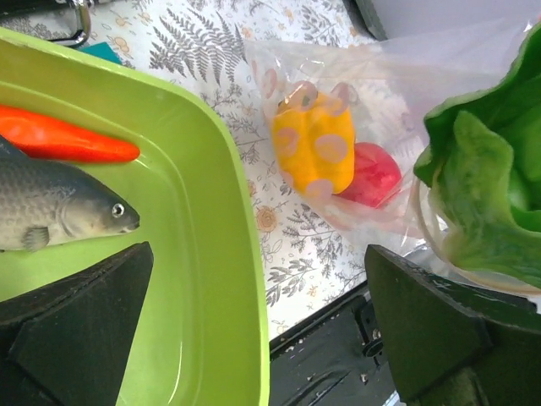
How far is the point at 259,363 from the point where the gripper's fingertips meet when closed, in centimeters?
13.5

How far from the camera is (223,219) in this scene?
29.6 cm

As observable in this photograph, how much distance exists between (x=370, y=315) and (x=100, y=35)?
1.390 feet

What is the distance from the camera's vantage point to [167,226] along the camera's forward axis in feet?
1.039

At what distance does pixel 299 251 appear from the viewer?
0.416 metres

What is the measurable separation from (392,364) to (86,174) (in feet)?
0.748

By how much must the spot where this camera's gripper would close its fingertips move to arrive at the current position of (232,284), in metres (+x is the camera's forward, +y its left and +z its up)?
(0.134, 0.024, -0.043)

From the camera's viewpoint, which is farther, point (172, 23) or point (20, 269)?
point (172, 23)

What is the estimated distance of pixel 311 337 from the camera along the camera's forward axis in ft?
1.270

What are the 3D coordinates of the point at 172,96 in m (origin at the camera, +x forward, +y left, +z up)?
(0.275, 0.075, 0.081)

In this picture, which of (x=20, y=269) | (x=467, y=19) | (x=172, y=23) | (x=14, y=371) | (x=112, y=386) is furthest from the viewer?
(x=467, y=19)

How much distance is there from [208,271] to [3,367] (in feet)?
0.792

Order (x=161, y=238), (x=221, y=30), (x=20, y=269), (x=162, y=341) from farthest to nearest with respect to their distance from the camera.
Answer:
(x=221, y=30) > (x=161, y=238) > (x=162, y=341) > (x=20, y=269)

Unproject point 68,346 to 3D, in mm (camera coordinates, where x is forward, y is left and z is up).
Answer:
(84, 48, -34)

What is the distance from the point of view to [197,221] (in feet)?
1.042

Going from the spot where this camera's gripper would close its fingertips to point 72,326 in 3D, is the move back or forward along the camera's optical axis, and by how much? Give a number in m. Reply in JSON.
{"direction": "back", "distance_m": 0.063}

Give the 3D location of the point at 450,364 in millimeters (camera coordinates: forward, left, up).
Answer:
(82, -41, -37)

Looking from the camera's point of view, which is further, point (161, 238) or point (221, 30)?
point (221, 30)

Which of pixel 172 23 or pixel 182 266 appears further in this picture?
pixel 172 23

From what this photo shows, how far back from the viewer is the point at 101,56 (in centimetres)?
31.8

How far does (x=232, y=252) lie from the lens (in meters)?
0.287

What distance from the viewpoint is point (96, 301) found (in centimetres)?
9.8

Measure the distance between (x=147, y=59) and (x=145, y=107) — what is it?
0.113 m

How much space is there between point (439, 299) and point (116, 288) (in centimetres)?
9.2

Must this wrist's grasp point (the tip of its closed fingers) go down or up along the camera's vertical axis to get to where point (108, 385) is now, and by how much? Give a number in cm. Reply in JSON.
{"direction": "down", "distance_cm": 3.4}

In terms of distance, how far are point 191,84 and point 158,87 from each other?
0.441 feet

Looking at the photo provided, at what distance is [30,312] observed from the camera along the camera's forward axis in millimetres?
76
